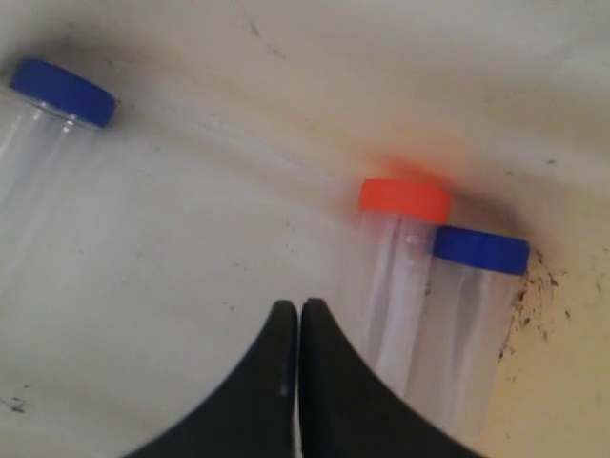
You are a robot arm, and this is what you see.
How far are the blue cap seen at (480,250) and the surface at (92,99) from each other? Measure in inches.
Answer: 6 inches
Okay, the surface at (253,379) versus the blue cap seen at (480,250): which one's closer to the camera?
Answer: the surface at (253,379)
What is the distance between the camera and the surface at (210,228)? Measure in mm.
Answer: 187 millimeters
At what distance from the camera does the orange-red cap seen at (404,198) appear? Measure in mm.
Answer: 178 millimeters
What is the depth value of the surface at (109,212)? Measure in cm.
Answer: 18 centimeters
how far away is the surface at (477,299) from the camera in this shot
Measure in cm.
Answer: 19 centimeters
